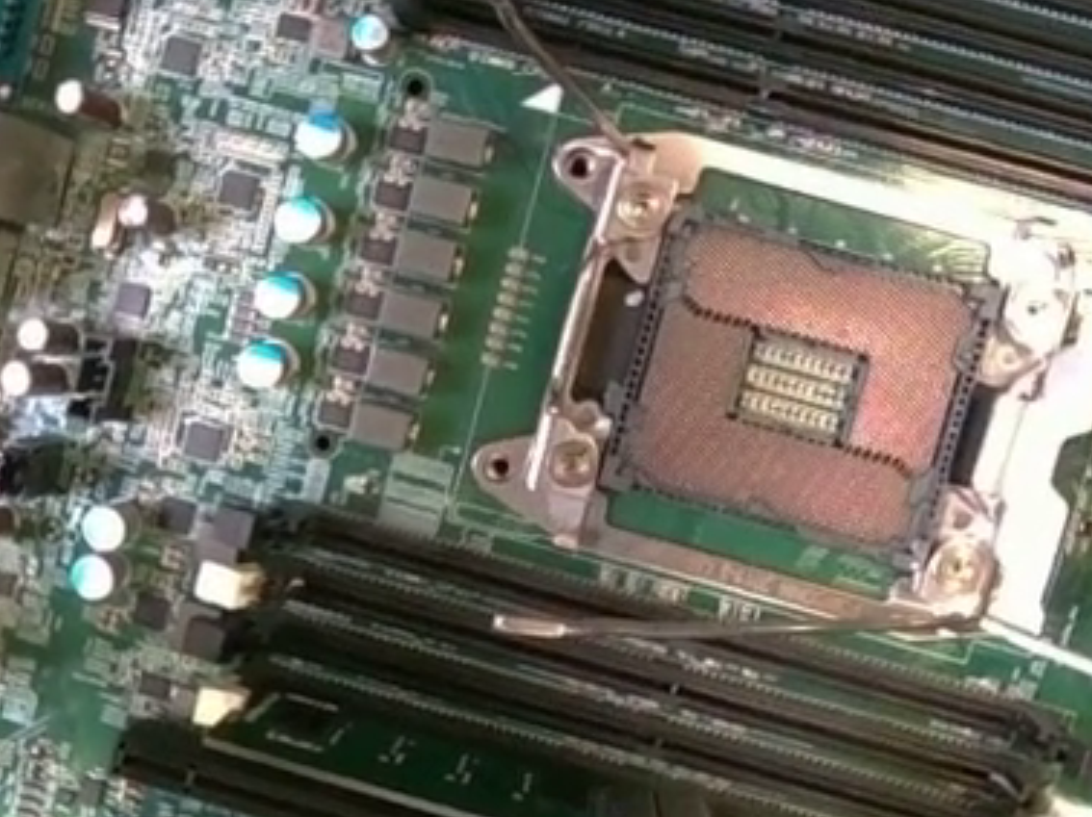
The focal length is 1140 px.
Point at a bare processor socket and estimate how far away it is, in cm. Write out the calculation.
Location: (790, 376)
Opposite edges: (566, 319), (1053, 453)
Size in pixels = √((1053 - 566)² + (453 - 319)²) = 505 px
Actual size ≈ 8.5 cm
Distance = focal length · actual size / size in pixels = 1140 · 8.5 / 505 = 19.2 cm
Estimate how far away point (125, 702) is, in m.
0.213
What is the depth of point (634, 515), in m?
0.205
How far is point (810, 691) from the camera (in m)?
0.205
